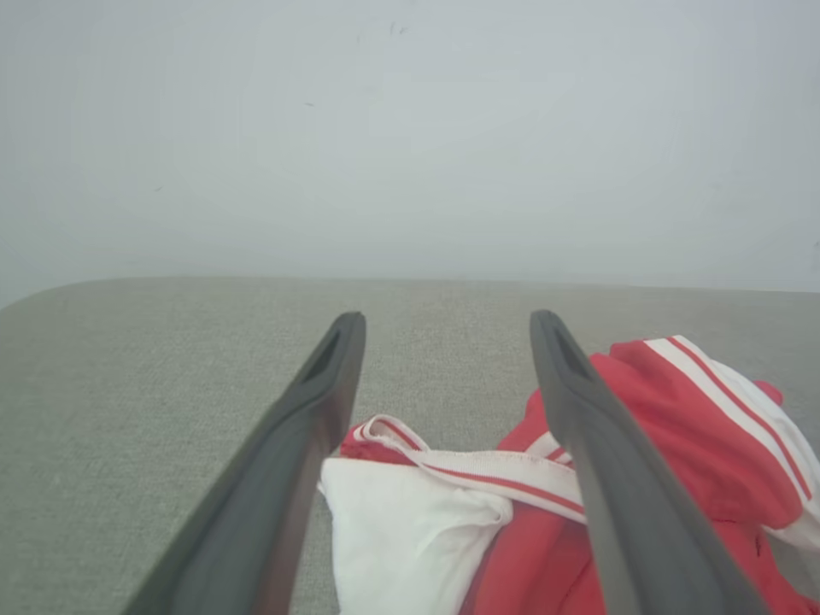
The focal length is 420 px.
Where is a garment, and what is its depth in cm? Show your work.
Location: (418, 524)
Edge pixels: (333, 536), (493, 536)
Apparent size = 493 - 333 = 160 px
Actual size ≈ 7.6 cm
Distance from the camera = focal length × actual size / apparent size = 420 × 7.6 / 160 = 19.9 cm
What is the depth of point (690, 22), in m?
0.517
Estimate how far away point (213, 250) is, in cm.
59.1
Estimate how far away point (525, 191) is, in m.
0.600
